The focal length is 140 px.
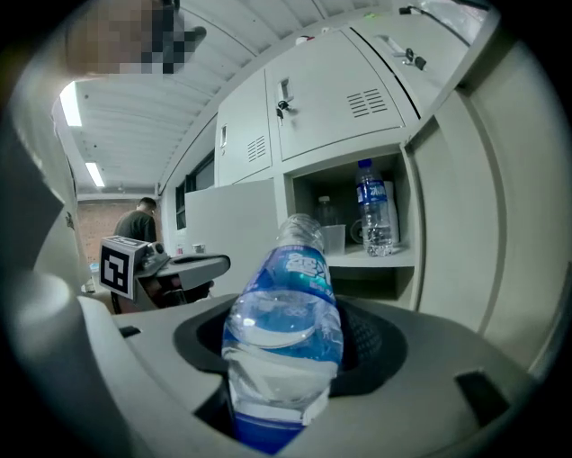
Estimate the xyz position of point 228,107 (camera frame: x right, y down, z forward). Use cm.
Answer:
(-24.0, -50.8, 43.1)

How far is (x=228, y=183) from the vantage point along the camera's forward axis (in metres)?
0.432

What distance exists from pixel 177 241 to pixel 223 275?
1389mm

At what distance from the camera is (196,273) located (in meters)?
0.169

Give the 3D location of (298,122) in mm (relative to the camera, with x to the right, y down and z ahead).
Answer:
(28, -249, 270)

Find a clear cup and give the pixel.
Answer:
[333,239]

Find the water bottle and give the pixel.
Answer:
[285, 328]

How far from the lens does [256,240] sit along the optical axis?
0.328 m

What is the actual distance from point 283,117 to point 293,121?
3.9cm

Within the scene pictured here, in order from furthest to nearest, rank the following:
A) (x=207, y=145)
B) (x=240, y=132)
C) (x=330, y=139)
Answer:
(x=207, y=145), (x=240, y=132), (x=330, y=139)

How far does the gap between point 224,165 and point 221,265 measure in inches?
15.97

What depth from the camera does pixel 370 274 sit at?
1.830ft

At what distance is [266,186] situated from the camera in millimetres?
325

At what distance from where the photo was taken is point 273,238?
0.325 meters

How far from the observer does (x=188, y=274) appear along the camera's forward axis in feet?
0.535

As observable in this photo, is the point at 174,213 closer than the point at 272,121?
No

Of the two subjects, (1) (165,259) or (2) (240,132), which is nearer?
(1) (165,259)

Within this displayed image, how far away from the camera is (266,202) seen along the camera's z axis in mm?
325

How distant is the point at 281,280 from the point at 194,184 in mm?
3547
